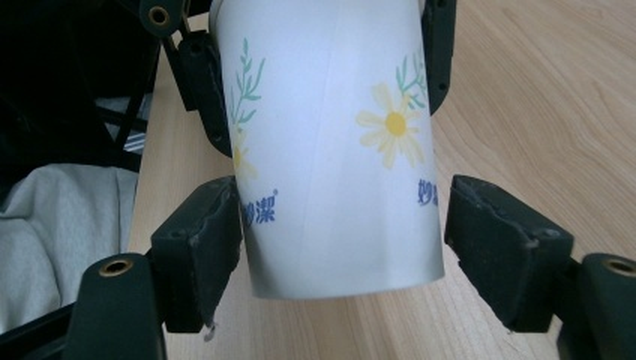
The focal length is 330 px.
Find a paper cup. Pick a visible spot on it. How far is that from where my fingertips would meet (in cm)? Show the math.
Where the fingertips would meet: at (343, 198), depth: about 11.2 cm
Paper cup: at (323, 57), depth: about 7.4 cm
Forward = object depth - fingertip depth = 7.4 - 11.2 = -3.8 cm
Right of the fingertips: about -0.7 cm
Down from the fingertips: about -3.4 cm
Distance = sqrt(forward^2 + right^2 + down^2) = sqrt((-3.8)^2 + (-0.7)^2 + (-3.4)^2) = 5.1 cm
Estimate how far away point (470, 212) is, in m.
0.083
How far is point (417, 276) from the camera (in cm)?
7.5
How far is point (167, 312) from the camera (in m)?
0.068
